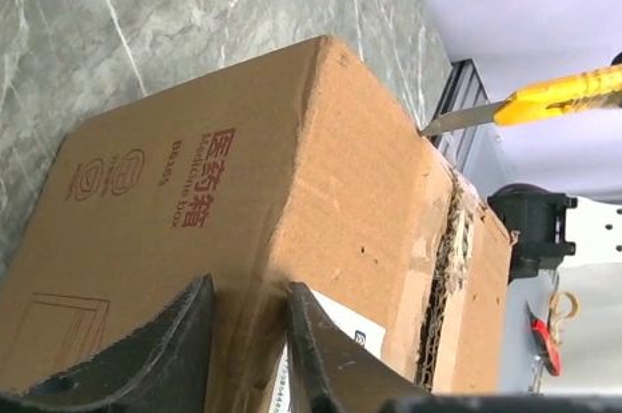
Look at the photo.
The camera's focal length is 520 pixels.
Should a rope on the bare blade be pulled rightwards to centre it in the frame?
no
If each half of the frame held a separate inventory, which half's inventory, right or left, would contain the bare blade?
right
